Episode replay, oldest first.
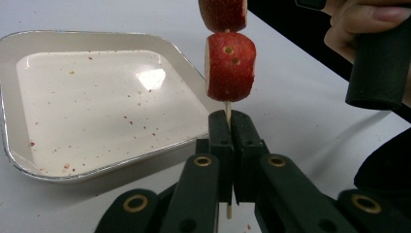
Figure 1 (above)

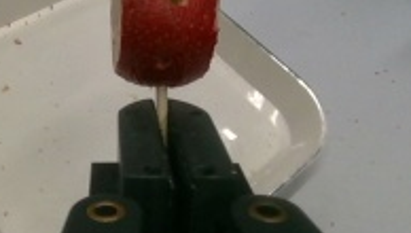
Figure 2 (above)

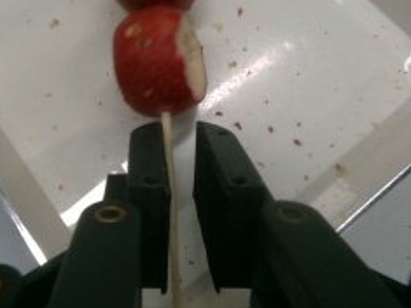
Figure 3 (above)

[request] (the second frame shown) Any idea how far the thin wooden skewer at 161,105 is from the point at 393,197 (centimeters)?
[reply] 15.7
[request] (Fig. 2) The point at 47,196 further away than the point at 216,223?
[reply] yes
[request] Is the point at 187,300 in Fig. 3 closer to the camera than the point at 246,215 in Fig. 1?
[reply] yes
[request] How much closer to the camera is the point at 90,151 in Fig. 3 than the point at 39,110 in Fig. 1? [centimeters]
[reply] 2.8
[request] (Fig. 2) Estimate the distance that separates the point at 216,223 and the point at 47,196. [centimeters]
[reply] 11.4
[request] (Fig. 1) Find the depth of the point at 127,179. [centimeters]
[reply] 13.4
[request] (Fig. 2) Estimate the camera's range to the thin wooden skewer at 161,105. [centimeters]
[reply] 9.9
